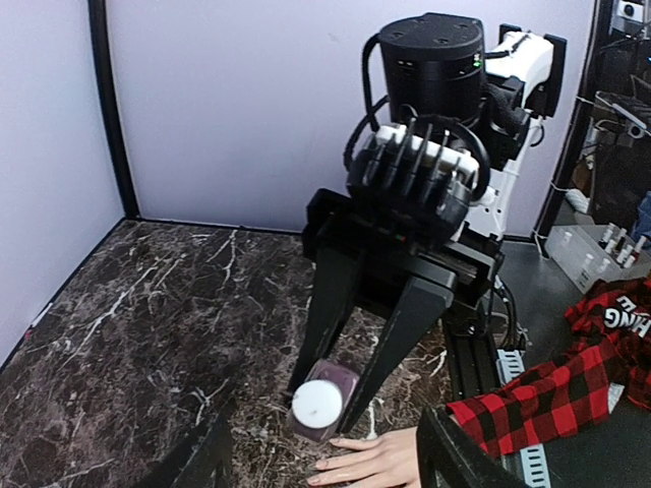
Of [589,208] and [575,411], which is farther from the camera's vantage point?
[589,208]

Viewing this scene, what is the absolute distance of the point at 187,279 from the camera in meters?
0.607

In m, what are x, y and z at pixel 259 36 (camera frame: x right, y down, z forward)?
(-0.107, -0.390, 0.565)

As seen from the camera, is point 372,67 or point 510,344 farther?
point 372,67

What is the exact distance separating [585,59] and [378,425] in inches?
29.20

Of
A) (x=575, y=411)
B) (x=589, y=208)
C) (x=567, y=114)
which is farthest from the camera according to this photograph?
(x=589, y=208)

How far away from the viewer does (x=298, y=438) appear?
38.1 cm

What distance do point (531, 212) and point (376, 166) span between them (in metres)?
0.774

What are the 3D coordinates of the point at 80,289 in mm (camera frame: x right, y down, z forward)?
(-455, 84, 563)

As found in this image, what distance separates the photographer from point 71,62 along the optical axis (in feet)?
1.716

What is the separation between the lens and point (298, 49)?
0.573 m

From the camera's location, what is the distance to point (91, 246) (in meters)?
0.687

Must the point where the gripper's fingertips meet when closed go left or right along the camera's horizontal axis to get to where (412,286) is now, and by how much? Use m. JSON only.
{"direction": "right", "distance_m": 0.039}

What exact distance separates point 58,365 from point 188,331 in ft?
0.759

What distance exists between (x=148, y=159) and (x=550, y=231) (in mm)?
962

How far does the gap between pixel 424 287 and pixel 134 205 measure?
85.9cm

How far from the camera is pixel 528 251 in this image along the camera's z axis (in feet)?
2.291

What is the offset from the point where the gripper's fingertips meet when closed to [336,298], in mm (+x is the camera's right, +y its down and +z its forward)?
(6, -30, 64)

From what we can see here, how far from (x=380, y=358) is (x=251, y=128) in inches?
24.67

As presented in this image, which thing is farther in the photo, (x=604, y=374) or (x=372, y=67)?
(x=372, y=67)

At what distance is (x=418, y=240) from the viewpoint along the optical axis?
0.521ft

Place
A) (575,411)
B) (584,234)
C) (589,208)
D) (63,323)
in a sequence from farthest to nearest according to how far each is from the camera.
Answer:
(589,208) > (584,234) > (63,323) > (575,411)

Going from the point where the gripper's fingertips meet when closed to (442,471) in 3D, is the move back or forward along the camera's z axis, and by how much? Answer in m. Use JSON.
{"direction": "back", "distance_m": 0.034}

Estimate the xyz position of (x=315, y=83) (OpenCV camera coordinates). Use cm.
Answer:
(-0.3, -30.3, 60.9)

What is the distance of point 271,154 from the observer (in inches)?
27.79

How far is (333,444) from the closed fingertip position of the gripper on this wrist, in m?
0.328

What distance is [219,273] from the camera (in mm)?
622
